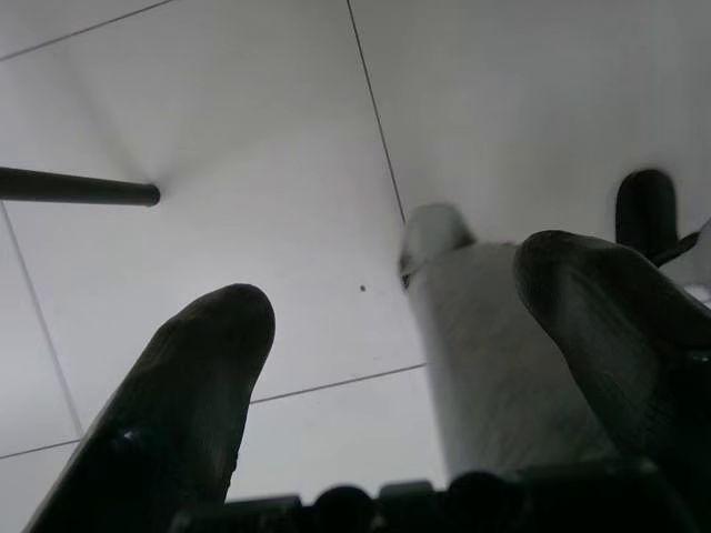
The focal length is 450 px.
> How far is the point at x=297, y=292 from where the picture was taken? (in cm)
61.3
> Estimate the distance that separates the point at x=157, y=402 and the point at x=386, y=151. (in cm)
55.1
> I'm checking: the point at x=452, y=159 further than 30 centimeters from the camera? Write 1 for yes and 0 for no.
1
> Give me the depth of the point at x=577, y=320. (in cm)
8.0
